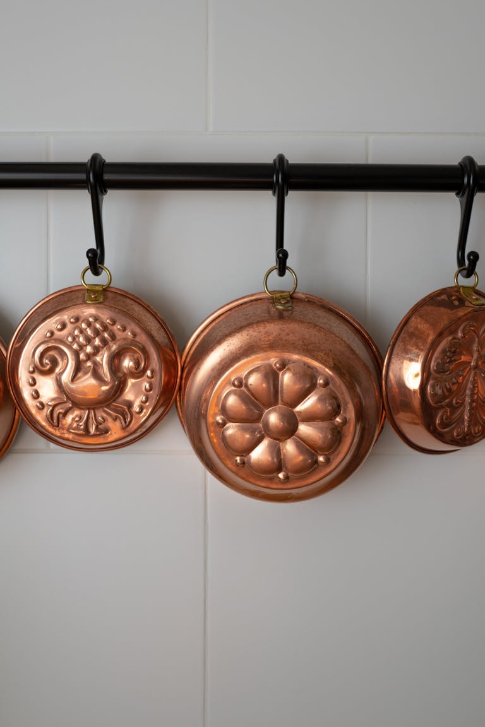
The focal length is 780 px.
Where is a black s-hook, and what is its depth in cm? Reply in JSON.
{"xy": [97, 210], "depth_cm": 61.7}
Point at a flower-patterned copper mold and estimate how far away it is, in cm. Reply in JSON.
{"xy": [281, 396], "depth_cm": 60.8}
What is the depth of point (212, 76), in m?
0.652
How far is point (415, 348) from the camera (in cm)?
62.9
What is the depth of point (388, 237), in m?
0.663
